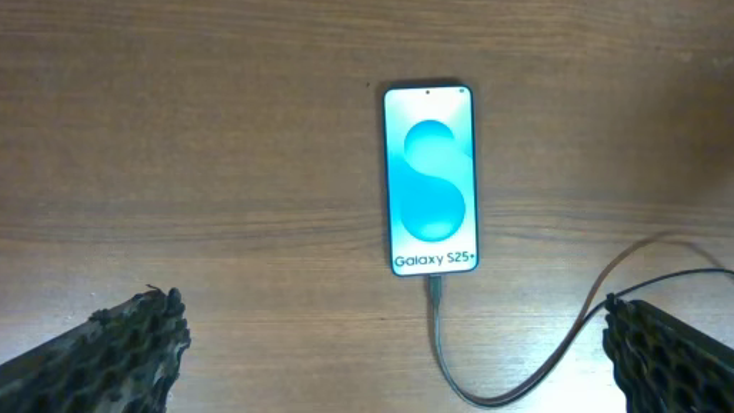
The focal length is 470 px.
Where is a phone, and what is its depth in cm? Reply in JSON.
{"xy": [430, 169], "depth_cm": 38.9}
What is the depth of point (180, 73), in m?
0.37
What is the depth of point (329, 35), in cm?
38.1
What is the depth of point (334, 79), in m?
0.38
